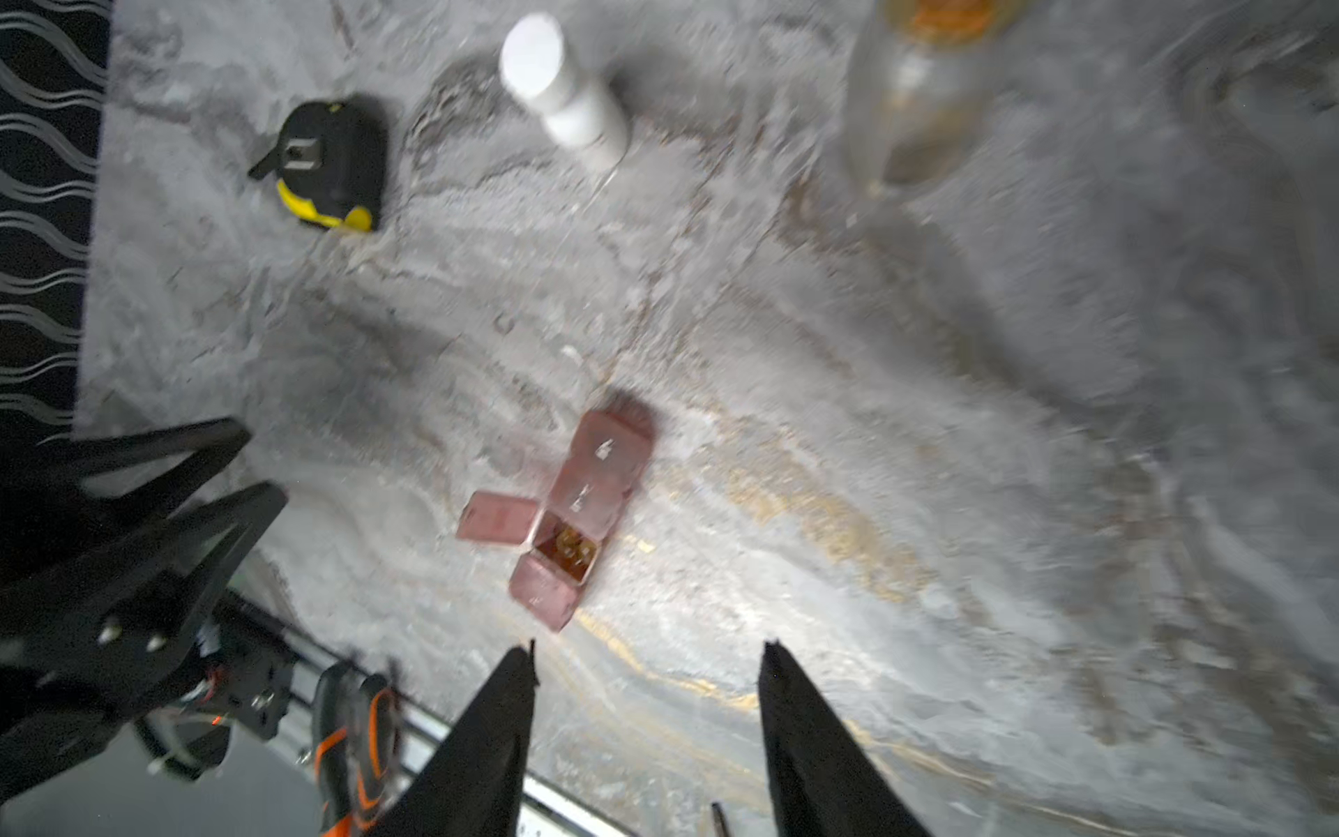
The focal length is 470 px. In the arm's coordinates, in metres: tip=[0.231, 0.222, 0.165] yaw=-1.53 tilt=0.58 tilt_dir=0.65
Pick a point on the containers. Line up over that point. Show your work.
Containers: pixel (586, 492)
Spot straight below the gripper: (749, 509)
Gap right in the picture ≈ -0.082 m
Gap up in the picture ≈ 0.008 m
Picture right, in the arm's axes = (cos(yaw), sin(yaw)) = (cos(-1.53), sin(-1.53)) = (0.041, -0.999)
Picture up, in the arm's axes = (-sin(yaw), cos(yaw)) = (0.999, 0.041)
Move = gap right × picture right + gap up × picture up = -0.082 × (0.041, -0.999) + 0.008 × (0.999, 0.041) = (0.005, 0.082) m
New position = tip + move = (0.231, 0.222) + (0.005, 0.082) = (0.236, 0.304) m
Distance to move = √(0.005² + 0.082²) = 0.082 m
Lined up before moving (within 0.02 m)? 0.082 ≥ 0.02, so no
